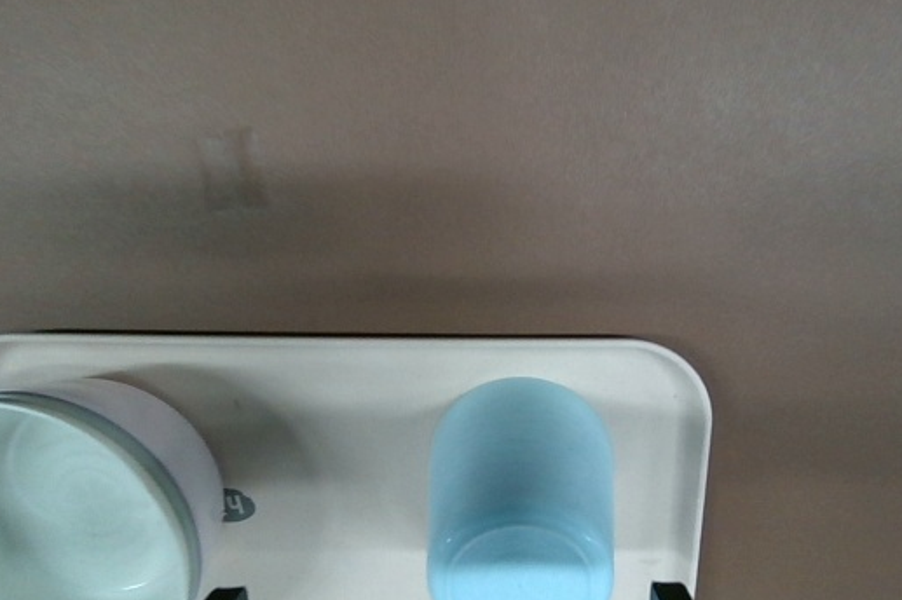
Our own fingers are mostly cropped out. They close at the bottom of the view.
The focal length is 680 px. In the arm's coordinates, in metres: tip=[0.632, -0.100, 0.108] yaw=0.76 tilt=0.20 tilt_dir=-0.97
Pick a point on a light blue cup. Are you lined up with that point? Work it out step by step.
Light blue cup: pixel (522, 457)
Going straight down, the gripper lands at: (462, 534)
Gap right in the picture ~ 0.017 m
Gap up in the picture ~ 0.010 m
Picture right, in the arm's axes = (cos(yaw), sin(yaw)) = (cos(0.76), sin(0.76)) = (0.725, 0.689)
Picture up, in the arm's axes = (-sin(yaw), cos(yaw)) = (-0.689, 0.725)
Move = gap right * picture right + gap up * picture up = 0.017 * (0.725, 0.689) + 0.010 * (-0.689, 0.725) = (0.005, 0.019) m
Goal = tip + move = (0.632, -0.100) + (0.005, 0.019) = (0.637, -0.081) m
Distance to move = sqrt(0.005**2 + 0.019**2) = 0.01965 m
Lined up (within 0.02 m)? 0.01965 < 0.02, so yes
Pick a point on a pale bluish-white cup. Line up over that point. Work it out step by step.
Pale bluish-white cup: pixel (77, 490)
Going straight down, the gripper lands at: (462, 534)
Gap right in the picture ~ -0.163 m
Gap up in the picture ~ -0.026 m (measured in the arm's xy plane; from this camera angle, the point appears above the landing spot)
Picture right, in the arm's axes = (cos(yaw), sin(yaw)) = (cos(0.76), sin(0.76)) = (0.725, 0.689)
Picture up, in the arm's axes = (-sin(yaw), cos(yaw)) = (-0.689, 0.725)
Move = gap right * picture right + gap up * picture up = -0.163 * (0.725, 0.689) + (-0.026) * (-0.689, 0.725) = (-0.100, -0.131) m
Goal = tip + move = (0.632, -0.100) + (-0.100, -0.131) = (0.532, -0.231) m
Distance to move = sqrt((-0.100)**2 + (-0.131)**2) = 0.165 m
Already lined up (within 0.02 m)? 0.165 >= 0.02, so no
